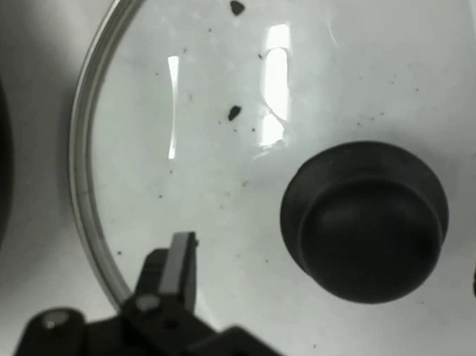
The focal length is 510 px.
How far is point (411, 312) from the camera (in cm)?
24.6
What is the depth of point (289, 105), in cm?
22.0
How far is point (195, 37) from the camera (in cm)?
21.6
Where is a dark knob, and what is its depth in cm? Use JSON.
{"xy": [365, 204], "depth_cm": 18.3}
